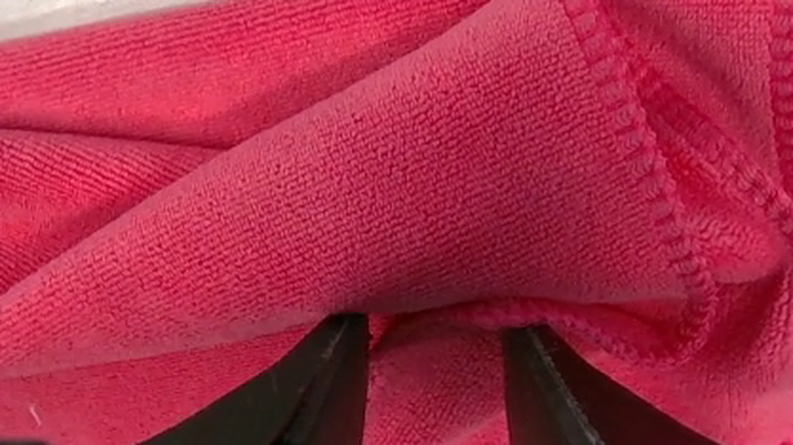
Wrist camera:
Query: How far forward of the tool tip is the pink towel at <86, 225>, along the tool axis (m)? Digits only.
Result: 0.014
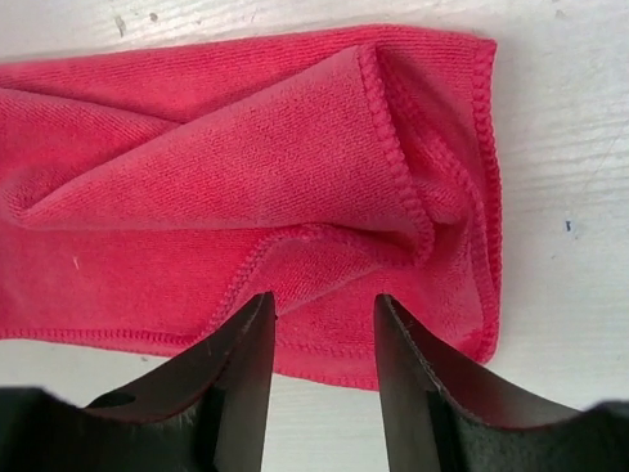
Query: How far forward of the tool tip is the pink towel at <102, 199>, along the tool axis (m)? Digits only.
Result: 0.046
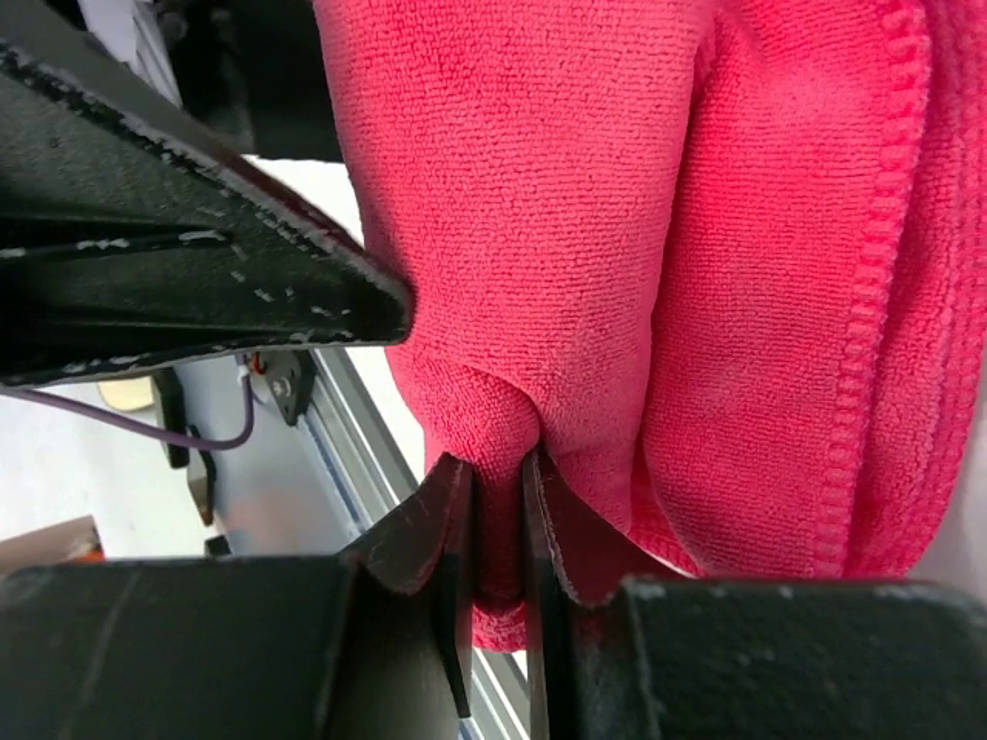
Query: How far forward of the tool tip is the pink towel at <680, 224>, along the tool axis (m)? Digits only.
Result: 0.020
